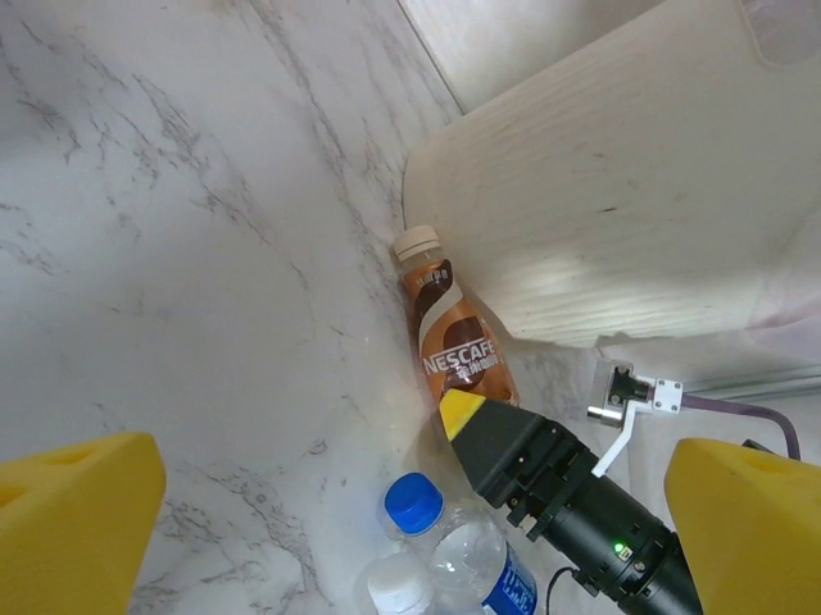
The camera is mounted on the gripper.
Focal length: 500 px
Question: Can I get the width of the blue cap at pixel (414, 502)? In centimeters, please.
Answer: 3.1 cm

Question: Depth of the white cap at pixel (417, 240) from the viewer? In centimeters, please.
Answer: 36.9 cm

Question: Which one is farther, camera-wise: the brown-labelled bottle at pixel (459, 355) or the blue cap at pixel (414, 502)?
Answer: the brown-labelled bottle

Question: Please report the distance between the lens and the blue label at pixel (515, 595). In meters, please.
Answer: 0.292 m

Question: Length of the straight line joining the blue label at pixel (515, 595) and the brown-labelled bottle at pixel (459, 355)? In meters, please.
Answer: 0.147 m

